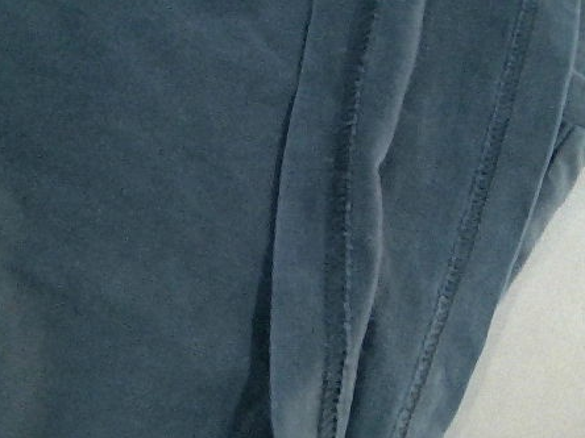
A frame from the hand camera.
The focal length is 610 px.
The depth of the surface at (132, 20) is 17 centimeters.
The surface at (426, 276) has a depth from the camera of 19 centimeters.
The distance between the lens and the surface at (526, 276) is 21 centimeters.
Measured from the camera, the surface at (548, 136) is 20 centimeters away.
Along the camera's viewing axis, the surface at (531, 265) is 21 centimeters out.
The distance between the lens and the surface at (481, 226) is 20 centimeters.
